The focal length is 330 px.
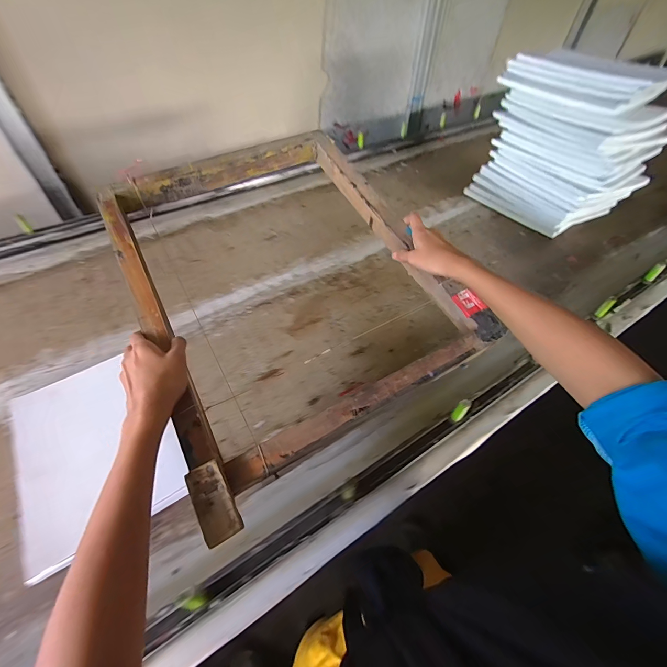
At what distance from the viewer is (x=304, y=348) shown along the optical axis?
23.32 inches

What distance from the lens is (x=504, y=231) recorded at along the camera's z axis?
2.773 feet

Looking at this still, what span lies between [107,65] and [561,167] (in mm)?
1254

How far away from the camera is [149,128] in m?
1.08

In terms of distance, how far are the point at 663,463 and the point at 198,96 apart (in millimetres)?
1407

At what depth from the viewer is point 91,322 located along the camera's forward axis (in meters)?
0.62

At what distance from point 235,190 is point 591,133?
2.849ft

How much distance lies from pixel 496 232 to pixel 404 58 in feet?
3.10

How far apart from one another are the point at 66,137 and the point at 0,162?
33.8 centimetres

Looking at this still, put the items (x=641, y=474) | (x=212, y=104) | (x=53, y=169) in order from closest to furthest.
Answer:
1. (x=641, y=474)
2. (x=53, y=169)
3. (x=212, y=104)

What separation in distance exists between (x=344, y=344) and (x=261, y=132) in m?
1.01

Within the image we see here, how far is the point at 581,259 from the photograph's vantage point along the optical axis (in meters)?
0.78

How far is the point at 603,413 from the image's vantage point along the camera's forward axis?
28.5cm

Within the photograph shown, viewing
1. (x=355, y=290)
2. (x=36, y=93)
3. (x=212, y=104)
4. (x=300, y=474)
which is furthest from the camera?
(x=212, y=104)

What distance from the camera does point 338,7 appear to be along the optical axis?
1075 millimetres

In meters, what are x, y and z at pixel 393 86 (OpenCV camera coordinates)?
(0.248, -1.012, 1.339)

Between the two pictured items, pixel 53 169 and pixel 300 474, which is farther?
pixel 53 169

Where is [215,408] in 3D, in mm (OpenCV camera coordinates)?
(-186, 118, 516)

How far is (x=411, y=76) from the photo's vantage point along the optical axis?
1343mm

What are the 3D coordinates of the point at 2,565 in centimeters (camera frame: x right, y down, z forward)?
(-38.1, 26.7, 37.6)

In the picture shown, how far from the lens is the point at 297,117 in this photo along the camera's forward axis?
4.013ft

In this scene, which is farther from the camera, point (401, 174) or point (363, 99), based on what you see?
point (363, 99)

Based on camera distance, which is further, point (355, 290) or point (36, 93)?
point (36, 93)
